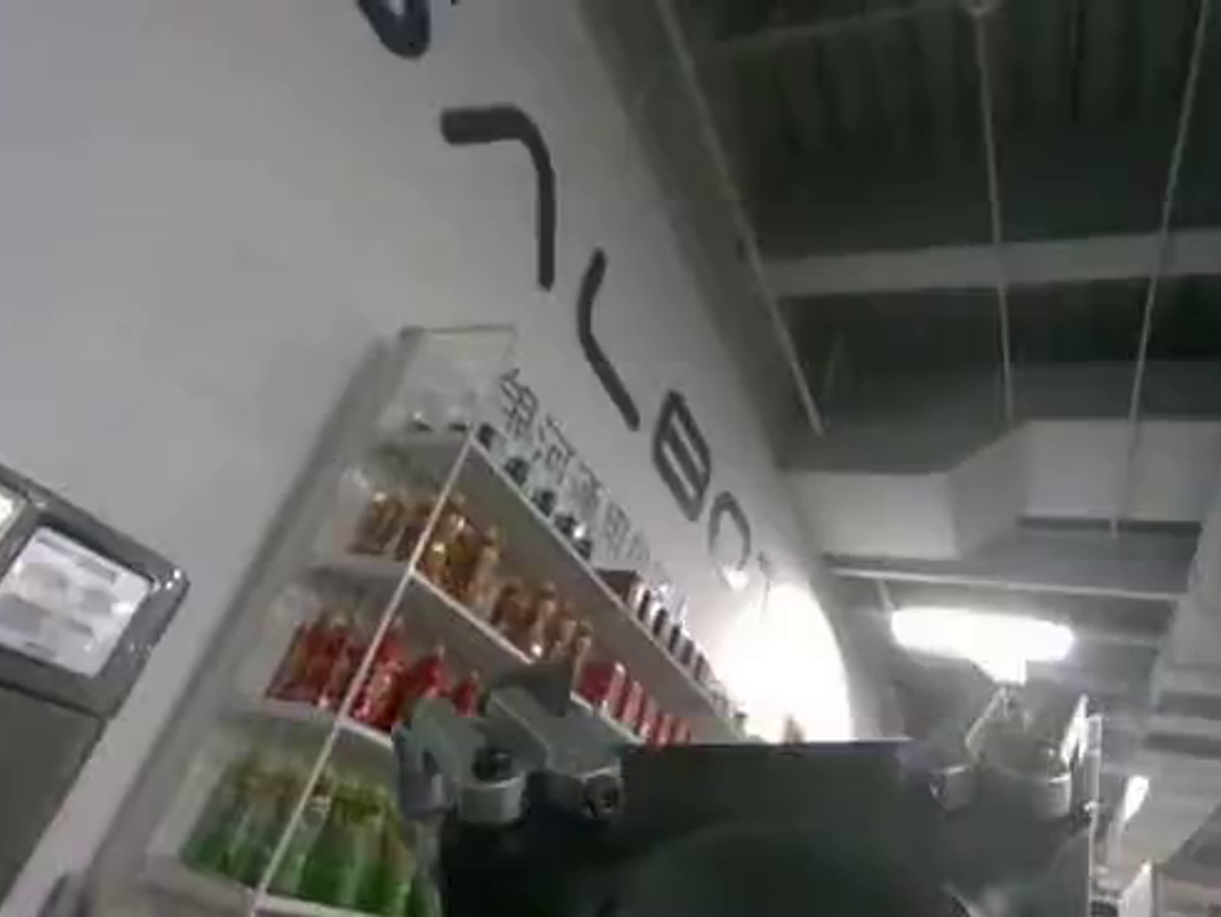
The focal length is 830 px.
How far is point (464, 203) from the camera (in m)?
2.393
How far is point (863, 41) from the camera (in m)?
3.757
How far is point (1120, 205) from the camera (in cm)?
358.4
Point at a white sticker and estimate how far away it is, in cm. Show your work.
Pixel: (61, 606)
Opposite edges: (5, 577), (118, 636)
Size in pixels = sqrt((118 - 5)^2 + (636 - 577)^2) = 127 px
Actual size: about 9.5 cm
Depth = focal length * actual size / size in pixels = 830 * 9.5 / 127 = 62.1 cm
